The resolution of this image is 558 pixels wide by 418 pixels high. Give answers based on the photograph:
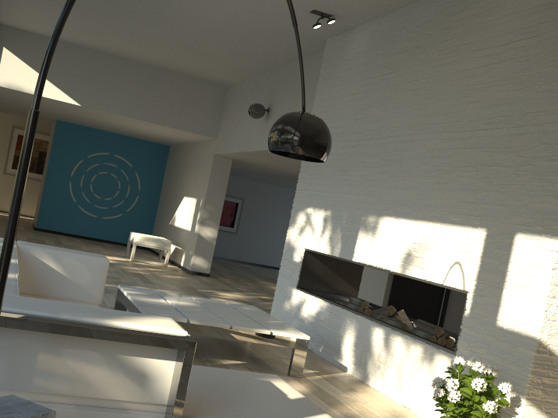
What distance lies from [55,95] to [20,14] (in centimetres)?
145

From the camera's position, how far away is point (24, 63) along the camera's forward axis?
991 cm

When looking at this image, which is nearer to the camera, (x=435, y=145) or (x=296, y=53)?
(x=435, y=145)

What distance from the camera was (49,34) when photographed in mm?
9800

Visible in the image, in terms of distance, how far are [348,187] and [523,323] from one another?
254 centimetres

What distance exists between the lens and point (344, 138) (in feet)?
21.0

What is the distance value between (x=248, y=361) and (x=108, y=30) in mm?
5393

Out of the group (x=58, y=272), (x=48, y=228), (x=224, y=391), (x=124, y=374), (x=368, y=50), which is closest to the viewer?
(x=124, y=374)

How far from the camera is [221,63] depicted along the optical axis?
9452 millimetres

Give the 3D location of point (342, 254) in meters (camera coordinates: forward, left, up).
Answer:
(6.00, -0.55, -0.40)

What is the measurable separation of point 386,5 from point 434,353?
118 inches

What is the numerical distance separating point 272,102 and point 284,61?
56cm

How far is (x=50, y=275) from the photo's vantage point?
398cm

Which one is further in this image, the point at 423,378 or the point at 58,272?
the point at 423,378

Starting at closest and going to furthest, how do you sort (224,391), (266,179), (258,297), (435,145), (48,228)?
1. (224,391)
2. (435,145)
3. (258,297)
4. (48,228)
5. (266,179)

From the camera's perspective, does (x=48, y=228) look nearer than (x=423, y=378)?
No

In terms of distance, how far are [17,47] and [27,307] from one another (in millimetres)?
8699

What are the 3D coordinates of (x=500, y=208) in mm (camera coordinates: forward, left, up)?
(4248, -1348, 3)

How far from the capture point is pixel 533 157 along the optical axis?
4078 millimetres

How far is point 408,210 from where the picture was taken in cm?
518

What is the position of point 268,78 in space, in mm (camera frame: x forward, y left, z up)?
(9275, 143, 1740)

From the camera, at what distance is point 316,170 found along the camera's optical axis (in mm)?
6862

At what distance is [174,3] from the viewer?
7.08 metres
